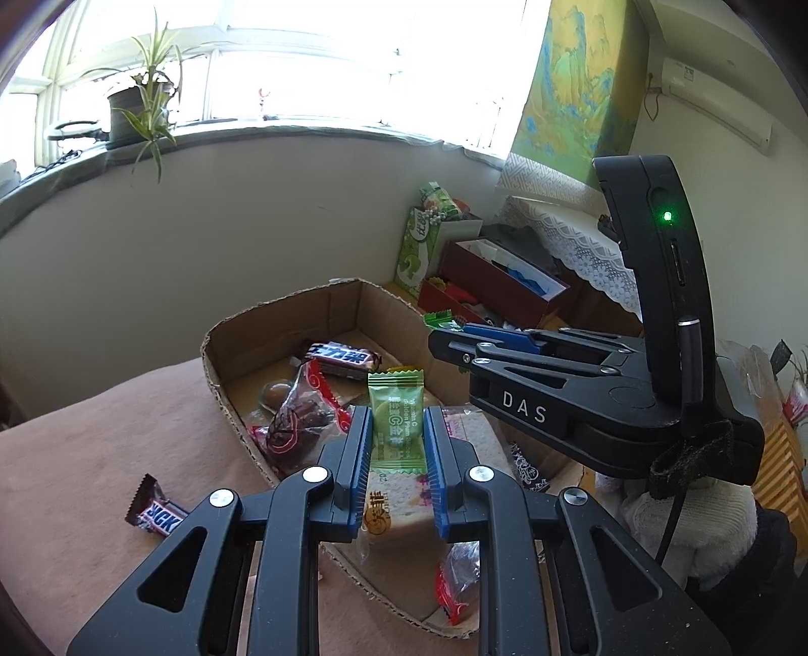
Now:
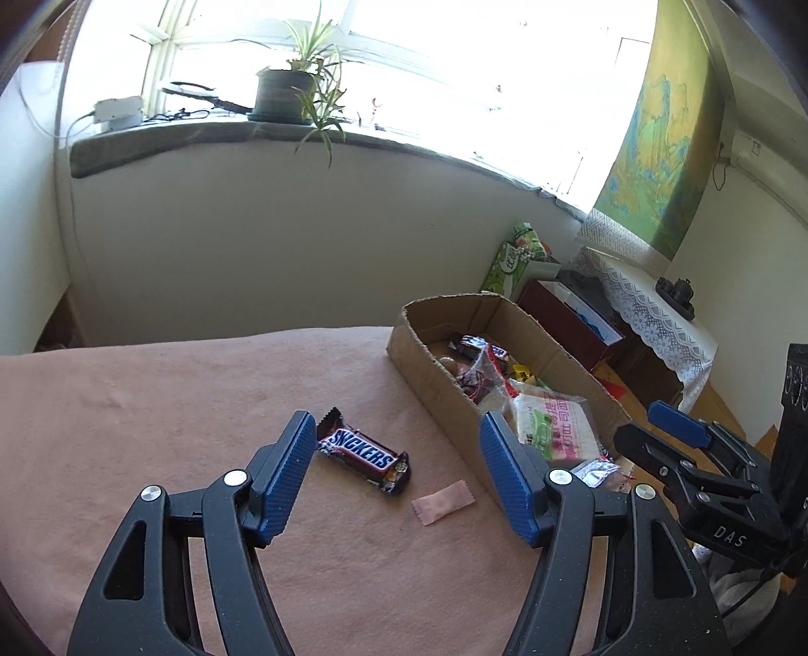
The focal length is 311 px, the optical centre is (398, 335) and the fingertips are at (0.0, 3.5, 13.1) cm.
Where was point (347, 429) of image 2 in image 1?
[157, 501]
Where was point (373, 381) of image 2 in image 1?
[201, 428]
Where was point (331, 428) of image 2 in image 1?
[150, 497]
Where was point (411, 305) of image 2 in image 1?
[218, 327]
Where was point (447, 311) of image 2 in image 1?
[281, 318]
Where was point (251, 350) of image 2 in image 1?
[95, 412]
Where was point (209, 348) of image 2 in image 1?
[67, 417]
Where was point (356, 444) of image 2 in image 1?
[165, 518]
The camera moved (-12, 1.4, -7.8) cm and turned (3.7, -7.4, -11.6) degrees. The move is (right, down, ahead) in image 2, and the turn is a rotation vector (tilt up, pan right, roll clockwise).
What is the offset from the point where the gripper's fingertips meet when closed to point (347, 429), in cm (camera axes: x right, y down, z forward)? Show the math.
Match in image 1: (157, 501)
Lens distortion: too large to triangulate
Depth ≈ 23.0 cm
Right of the camera ≈ -3.9 cm
Down from the camera ≈ 7.3 cm
From the fingertips = (right, down, depth) − fingertips = (-3.9, 7.3, 23.0) − (0.0, 3.5, 13.1) = (-3.9, 3.8, 9.9) cm
Would closing now pinch that exact spot? no
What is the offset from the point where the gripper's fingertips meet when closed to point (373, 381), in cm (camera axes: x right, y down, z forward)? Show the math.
Match in image 1: (201, 428)
Lens distortion: too large to triangulate
Depth ≈ 30.1 cm
Right of the camera = (x − centre x) × depth ÷ focal length = (373 − 398) × 30.1 ÷ 311 = -2.4 cm
Down from the camera = (y − centre y) × depth ÷ focal length = (381 − 335) × 30.1 ÷ 311 = 4.5 cm
From the fingertips = (right, down, depth) − fingertips = (-2.4, 4.5, 30.1) − (0.0, 3.5, 13.1) = (-2.4, 1.0, 17.0) cm
Would closing now pinch that exact spot? no
